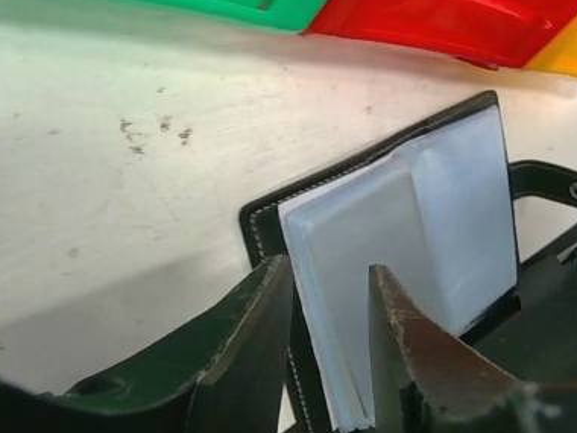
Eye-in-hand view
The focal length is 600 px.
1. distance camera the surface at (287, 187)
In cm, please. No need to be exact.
21 centimeters.
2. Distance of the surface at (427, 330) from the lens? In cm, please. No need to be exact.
10 centimeters.
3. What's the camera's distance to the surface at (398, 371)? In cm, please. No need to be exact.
8 centimeters.
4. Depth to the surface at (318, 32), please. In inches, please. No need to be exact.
7 inches.
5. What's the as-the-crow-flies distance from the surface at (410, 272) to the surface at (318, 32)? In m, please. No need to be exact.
0.11 meters.
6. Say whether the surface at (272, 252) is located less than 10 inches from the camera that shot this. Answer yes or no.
Yes.
